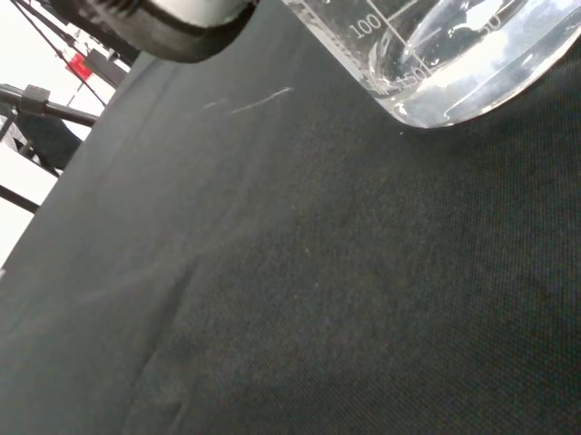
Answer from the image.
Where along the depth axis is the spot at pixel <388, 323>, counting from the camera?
125 mm
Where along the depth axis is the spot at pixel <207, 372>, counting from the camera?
169 mm
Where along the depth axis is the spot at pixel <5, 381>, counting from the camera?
327 mm
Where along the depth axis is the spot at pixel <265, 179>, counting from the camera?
222 mm
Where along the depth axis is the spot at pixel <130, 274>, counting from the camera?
277 mm
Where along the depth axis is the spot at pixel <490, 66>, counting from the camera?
134 mm
